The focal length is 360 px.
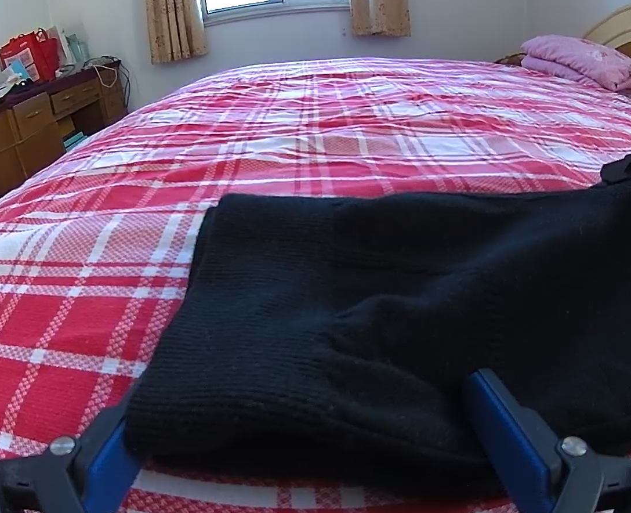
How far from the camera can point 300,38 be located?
1959 millimetres

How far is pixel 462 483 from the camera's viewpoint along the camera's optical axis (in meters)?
0.083

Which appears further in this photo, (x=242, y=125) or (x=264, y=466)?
(x=242, y=125)

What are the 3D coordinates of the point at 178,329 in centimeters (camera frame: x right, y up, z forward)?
(-4.5, -2.4, 10.8)

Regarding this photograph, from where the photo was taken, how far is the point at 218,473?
0.287ft

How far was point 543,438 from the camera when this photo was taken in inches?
2.50

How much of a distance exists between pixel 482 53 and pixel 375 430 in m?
2.592

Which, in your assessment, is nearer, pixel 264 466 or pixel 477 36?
pixel 264 466

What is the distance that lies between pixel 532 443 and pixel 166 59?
2.431 metres

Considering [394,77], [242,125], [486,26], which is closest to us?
[242,125]

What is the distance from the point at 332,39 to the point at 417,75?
1.515m

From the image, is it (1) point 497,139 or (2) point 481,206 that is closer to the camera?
(2) point 481,206

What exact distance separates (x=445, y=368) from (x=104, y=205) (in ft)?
0.763

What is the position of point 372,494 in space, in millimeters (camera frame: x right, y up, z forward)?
(16, -68, 85)

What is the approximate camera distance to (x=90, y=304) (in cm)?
13.6

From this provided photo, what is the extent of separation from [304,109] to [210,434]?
454 millimetres

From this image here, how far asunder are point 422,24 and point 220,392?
96.72 inches

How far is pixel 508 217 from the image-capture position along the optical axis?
158 mm

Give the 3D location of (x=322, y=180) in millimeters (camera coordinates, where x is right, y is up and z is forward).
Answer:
(5, 54, 246)

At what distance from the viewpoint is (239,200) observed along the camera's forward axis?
158 mm

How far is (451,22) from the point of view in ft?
6.026

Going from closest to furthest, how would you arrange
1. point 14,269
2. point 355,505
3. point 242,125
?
1. point 355,505
2. point 14,269
3. point 242,125

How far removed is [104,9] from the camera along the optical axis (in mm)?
1691
